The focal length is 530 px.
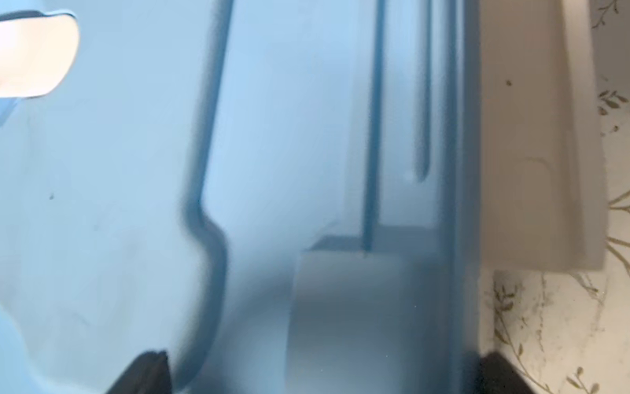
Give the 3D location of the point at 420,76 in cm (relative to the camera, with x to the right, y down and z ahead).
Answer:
(1.7, -1.9, 8.5)

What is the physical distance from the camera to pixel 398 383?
7.9 centimetres

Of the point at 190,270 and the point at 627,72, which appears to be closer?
the point at 190,270

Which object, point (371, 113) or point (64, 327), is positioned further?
point (64, 327)

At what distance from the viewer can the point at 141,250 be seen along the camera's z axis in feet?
0.385

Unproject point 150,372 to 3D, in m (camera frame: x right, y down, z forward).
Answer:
(-0.026, 0.025, 0.091)

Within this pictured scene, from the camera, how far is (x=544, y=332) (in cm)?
24.5

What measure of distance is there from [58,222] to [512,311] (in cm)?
19.6

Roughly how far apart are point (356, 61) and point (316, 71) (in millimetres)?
14

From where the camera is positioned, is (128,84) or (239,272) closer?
(239,272)

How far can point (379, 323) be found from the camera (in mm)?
84

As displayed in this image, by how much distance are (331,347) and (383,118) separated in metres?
0.035

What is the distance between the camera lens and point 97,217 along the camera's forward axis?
0.127m

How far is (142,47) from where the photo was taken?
13.0cm

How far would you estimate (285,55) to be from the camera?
108 millimetres

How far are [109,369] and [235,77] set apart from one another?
0.200ft

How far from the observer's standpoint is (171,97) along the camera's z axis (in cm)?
12.2
